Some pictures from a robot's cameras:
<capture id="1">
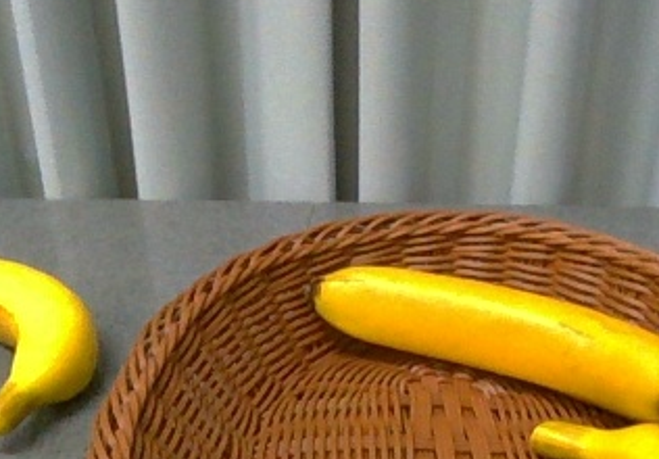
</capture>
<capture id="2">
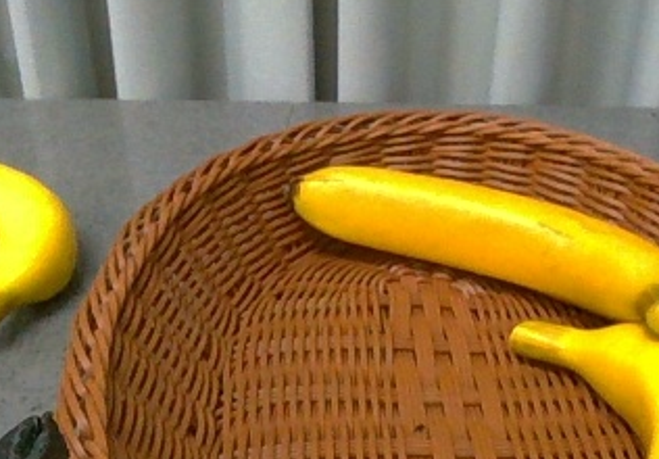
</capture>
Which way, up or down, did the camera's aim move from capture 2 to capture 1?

up

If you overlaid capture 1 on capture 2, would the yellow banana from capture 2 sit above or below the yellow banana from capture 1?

above

